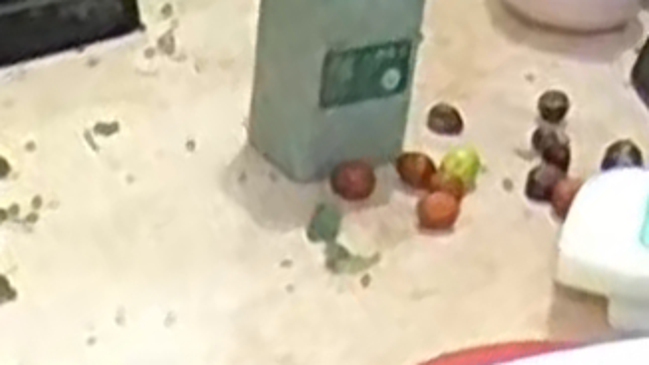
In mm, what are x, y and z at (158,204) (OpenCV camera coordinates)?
(-90, 12, 849)

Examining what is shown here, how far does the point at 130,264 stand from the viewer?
0.790 meters

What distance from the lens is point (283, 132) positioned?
88.2 centimetres

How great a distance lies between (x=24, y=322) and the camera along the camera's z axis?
74.2 cm

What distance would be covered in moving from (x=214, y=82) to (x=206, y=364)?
322mm

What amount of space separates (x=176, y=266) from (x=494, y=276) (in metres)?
0.165

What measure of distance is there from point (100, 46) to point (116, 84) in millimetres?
58

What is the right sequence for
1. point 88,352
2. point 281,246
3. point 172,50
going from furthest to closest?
point 172,50, point 281,246, point 88,352

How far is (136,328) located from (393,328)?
122 millimetres

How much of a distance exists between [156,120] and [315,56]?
13.1cm

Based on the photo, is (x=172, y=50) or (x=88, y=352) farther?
(x=172, y=50)

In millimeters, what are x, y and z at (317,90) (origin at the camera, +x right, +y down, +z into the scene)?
(-4, -51, 859)

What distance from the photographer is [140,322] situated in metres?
0.746

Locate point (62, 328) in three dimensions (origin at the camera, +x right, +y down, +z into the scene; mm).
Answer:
(-122, 68, 740)

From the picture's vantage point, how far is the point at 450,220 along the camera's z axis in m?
0.855

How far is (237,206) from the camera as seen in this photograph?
0.857 meters

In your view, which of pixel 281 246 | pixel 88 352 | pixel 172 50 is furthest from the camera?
pixel 172 50

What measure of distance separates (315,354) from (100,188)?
0.195m

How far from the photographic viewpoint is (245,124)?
0.931m

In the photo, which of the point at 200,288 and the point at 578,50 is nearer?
the point at 200,288

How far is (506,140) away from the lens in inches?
37.63

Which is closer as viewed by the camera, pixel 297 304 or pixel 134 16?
pixel 297 304

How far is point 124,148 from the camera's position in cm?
90.5
